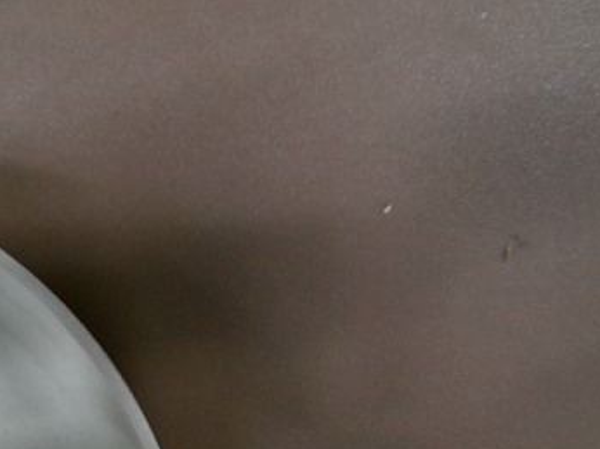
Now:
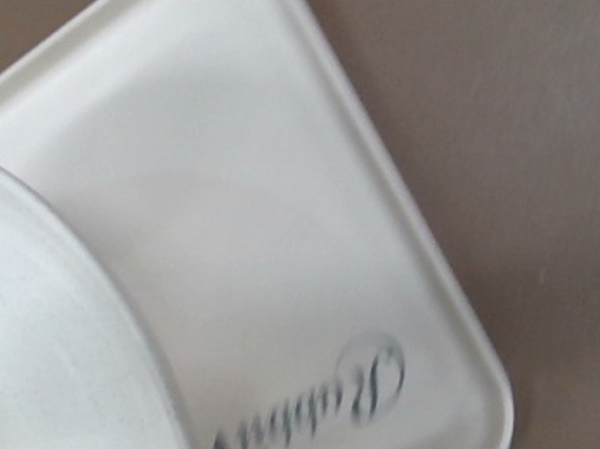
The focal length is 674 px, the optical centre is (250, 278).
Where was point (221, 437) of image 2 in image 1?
out of view
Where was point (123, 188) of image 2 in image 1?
out of view
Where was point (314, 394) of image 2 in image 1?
out of view
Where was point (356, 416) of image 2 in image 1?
out of view
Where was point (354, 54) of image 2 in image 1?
out of view
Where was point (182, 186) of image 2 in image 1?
out of view
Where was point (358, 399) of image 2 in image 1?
out of view
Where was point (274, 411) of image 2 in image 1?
out of view
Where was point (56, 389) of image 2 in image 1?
out of view
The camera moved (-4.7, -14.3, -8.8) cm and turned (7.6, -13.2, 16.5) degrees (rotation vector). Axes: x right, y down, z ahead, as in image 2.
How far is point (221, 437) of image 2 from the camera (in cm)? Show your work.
Same point in image 1: out of view, so can't triangulate
Depth ≈ 26.2 cm
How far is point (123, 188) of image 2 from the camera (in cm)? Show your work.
Same point in image 1: out of view, so can't triangulate
Depth ≈ 26.2 cm
